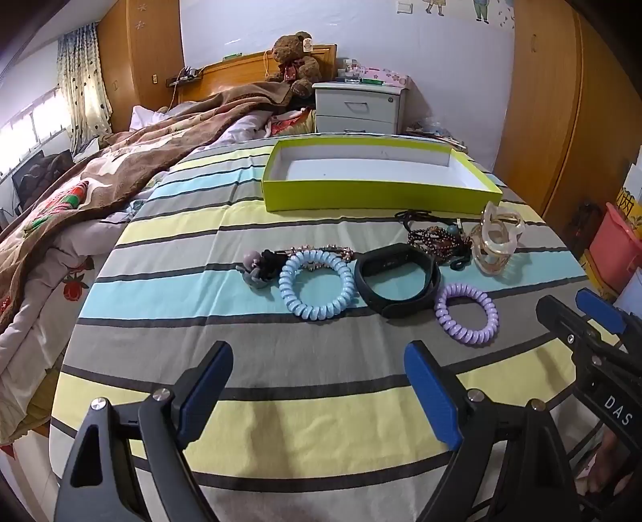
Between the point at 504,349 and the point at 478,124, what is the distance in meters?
1.528

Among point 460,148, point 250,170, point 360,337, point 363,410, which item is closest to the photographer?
point 363,410

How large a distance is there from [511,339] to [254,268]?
0.642ft

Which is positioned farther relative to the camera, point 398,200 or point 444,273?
point 398,200

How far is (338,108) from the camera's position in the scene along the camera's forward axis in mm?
927

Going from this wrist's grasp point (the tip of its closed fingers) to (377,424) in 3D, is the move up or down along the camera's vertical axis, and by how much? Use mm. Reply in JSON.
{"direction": "down", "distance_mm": 41}

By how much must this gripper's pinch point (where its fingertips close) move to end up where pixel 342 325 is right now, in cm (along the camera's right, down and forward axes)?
(1.6, -0.4, 2.1)

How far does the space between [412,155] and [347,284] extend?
28.3cm

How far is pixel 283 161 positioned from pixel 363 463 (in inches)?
14.09

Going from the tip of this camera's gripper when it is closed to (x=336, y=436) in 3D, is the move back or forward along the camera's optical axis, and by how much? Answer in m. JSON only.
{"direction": "back", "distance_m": 0.026}

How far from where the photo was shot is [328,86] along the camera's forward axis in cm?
85.6

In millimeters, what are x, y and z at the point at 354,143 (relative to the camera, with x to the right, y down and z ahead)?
(54, -194, 323)

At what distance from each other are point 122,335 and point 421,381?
201mm

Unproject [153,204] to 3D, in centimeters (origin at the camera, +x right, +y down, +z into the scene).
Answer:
(-22.7, -9.8, 27.5)

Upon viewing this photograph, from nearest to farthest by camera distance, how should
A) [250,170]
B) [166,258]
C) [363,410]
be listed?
[363,410], [166,258], [250,170]

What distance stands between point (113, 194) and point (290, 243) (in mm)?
576

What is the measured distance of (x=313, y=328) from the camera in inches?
5.93

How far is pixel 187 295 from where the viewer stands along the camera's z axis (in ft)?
0.558

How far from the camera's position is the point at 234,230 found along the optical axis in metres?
0.222

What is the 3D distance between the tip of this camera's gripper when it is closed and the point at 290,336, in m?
0.023

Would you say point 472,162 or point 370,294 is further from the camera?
point 472,162

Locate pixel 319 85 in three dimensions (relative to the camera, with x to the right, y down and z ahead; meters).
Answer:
(0.012, -0.858, 0.868)

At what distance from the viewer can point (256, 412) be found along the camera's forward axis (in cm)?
11.4

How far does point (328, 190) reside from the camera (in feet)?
0.734

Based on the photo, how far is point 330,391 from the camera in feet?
0.401

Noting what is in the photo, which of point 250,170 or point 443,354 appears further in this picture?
point 250,170

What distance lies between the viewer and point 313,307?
6.04 inches
